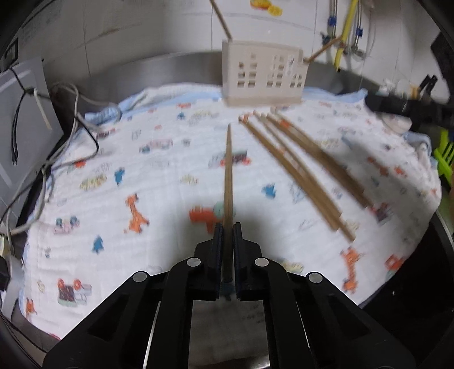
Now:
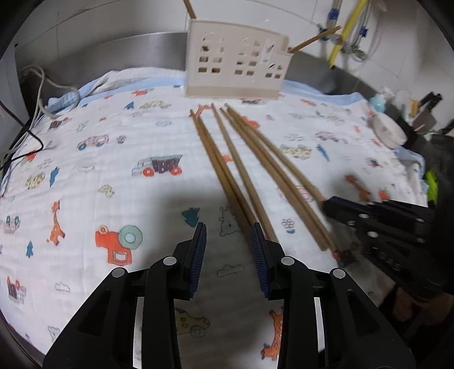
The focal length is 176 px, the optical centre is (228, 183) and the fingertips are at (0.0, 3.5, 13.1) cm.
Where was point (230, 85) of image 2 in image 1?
[264, 95]
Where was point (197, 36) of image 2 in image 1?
[234, 56]
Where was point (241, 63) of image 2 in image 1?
[271, 76]
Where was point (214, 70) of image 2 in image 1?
[250, 83]
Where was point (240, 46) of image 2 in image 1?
[269, 62]
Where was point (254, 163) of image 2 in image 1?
[302, 152]
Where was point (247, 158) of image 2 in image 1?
[297, 149]
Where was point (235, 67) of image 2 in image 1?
[266, 80]
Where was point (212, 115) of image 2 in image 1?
[257, 120]
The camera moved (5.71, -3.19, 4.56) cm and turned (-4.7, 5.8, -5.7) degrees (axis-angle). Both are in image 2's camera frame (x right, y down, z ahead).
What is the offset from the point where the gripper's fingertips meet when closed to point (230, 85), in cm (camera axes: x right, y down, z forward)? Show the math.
In image 1: (264, 95)
Lens distortion: too large to triangulate
Depth ≈ 27.2 cm
Right of the camera ≈ 0.3 cm
Down from the camera ≈ -17.2 cm
Offset = (right, down, depth) - fingertips = (0.3, -17.2, 27.2) - (0.0, 3.5, 13.1) = (0.3, -20.7, 14.1) cm
Between the fingers? no
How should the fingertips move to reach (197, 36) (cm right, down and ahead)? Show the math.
In image 1: (234, 56)
Lens distortion: too large to triangulate
Depth ≈ 18.8 cm
Right of the camera ≈ -4.7 cm
Down from the camera ≈ -21.8 cm
Offset = (right, down, depth) - fingertips = (-4.7, -21.8, 18.8) - (0.0, 3.5, 13.1) = (-4.7, -25.3, 5.7) cm
Between the fingers? no
